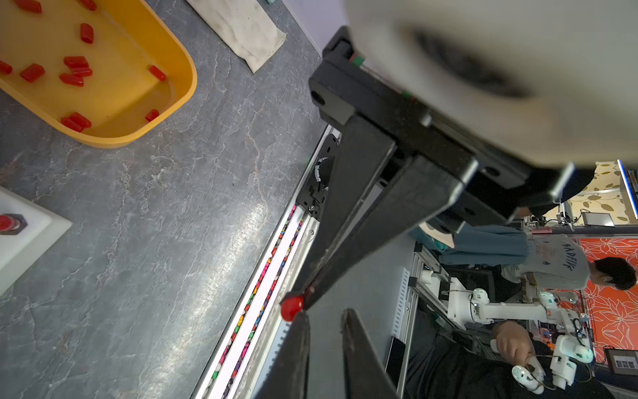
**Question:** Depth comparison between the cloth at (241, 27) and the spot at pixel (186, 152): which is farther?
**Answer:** cloth at (241, 27)

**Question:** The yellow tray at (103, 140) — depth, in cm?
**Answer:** 22.9

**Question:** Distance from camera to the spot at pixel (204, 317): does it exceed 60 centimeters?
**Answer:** nope

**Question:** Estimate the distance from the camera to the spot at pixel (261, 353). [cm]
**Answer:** 38.3

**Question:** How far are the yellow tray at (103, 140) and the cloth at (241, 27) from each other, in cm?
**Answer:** 31.1

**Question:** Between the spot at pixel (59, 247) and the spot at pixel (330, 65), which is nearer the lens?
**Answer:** spot at pixel (330, 65)

